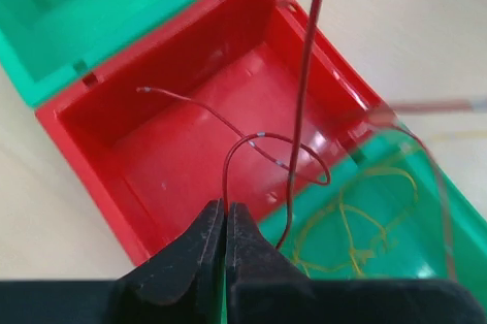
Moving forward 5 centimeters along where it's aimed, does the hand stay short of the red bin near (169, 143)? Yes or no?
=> yes
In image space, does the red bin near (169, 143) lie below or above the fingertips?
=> The red bin near (169, 143) appears above the fingertips in the picture.
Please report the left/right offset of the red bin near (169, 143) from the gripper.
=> Should be 0.046 meters to the left.
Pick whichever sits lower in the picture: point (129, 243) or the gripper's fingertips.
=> In the picture, point (129, 243) appears lower than the gripper's fingertips.
